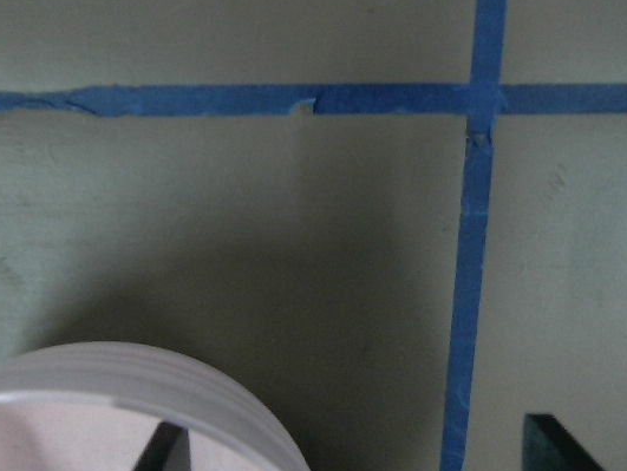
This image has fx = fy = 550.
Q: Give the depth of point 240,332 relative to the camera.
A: about 19.7 cm
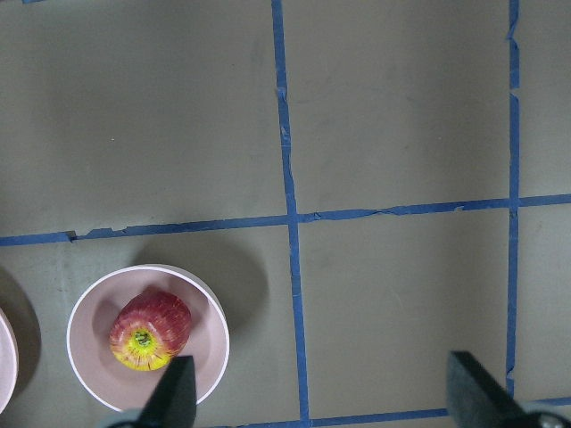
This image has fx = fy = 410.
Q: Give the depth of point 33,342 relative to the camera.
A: about 45.0 cm
